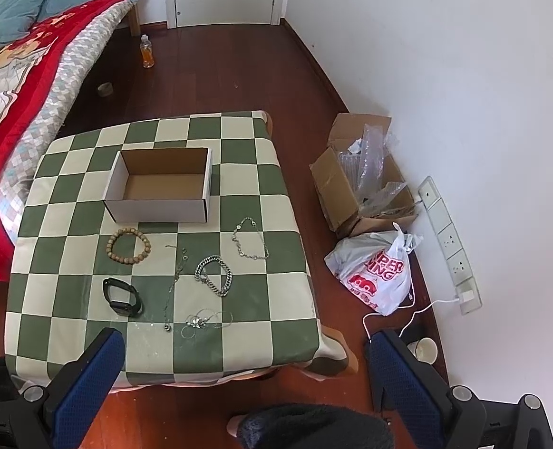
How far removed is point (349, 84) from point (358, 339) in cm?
115.2

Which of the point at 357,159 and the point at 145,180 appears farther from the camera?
the point at 357,159

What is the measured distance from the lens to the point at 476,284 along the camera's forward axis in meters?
0.685

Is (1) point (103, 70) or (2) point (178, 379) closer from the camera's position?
(2) point (178, 379)

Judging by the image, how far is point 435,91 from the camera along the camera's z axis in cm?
76.4

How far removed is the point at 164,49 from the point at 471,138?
1.940 metres

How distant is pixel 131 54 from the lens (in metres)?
1.634

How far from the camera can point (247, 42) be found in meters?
1.842

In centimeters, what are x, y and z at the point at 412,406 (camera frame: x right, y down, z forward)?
(4.3, 5.4, 7.0)

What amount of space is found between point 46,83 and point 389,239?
122.3 cm

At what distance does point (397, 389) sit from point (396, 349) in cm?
1.4

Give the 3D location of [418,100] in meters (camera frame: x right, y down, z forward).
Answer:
(0.492, -0.426, 0.856)

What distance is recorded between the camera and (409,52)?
83.4 cm

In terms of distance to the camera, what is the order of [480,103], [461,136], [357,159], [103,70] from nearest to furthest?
[480,103], [461,136], [357,159], [103,70]

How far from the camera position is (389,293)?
2.753 feet

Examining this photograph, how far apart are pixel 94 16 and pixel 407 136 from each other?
158.6 cm

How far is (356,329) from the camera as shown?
0.891m

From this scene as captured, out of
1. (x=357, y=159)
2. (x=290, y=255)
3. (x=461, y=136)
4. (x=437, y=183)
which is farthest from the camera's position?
(x=357, y=159)

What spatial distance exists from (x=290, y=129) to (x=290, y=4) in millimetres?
1410

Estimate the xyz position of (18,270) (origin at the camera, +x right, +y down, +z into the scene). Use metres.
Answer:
(-0.492, 0.079, 0.395)

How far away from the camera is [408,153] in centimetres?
97.3

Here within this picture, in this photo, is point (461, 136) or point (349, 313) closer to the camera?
point (461, 136)

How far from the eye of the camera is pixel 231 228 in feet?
1.679
